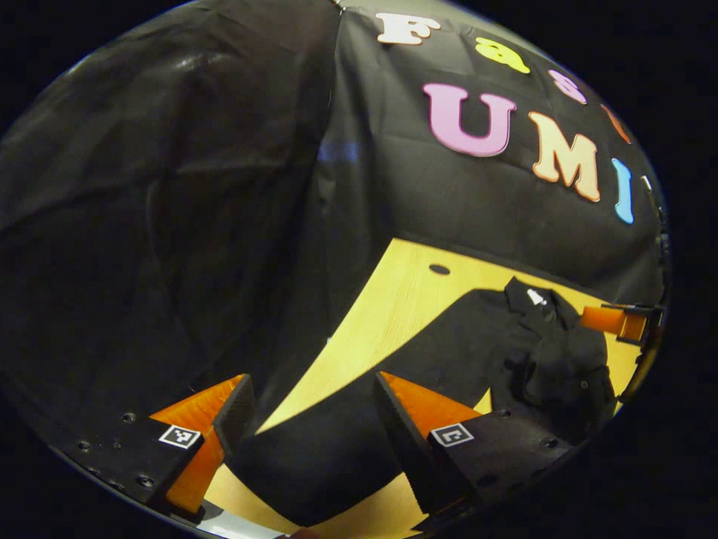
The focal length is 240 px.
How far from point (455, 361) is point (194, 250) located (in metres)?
0.401

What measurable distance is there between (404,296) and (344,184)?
0.591m

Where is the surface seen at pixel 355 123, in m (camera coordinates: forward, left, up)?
(0.694, -0.016, 0.582)

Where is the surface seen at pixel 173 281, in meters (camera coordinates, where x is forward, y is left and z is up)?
(0.246, 0.246, -0.019)

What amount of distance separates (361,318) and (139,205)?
13.06 inches

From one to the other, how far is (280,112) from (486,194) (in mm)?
661

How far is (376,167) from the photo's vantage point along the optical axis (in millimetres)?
765

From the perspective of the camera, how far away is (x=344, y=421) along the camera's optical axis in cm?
18.4

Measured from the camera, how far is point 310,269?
85.5cm

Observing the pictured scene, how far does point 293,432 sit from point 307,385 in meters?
0.064

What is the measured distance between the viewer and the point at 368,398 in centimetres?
21.4

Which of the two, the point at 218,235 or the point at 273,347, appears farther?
the point at 273,347

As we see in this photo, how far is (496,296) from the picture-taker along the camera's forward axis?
0.442 meters

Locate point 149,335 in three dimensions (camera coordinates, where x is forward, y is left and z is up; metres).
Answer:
(0.209, 0.270, -0.101)

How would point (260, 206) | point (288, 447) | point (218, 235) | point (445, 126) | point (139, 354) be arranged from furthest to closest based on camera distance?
point (445, 126) > point (260, 206) > point (218, 235) > point (139, 354) > point (288, 447)

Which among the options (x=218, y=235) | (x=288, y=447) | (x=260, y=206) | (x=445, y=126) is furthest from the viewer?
(x=445, y=126)

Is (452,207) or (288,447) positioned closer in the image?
(288,447)

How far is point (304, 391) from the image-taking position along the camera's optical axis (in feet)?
0.687

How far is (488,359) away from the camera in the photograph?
0.925 ft

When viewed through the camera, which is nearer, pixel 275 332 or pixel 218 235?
pixel 218 235

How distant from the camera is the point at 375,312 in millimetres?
350

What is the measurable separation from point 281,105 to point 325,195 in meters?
0.454

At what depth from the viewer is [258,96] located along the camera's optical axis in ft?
0.959
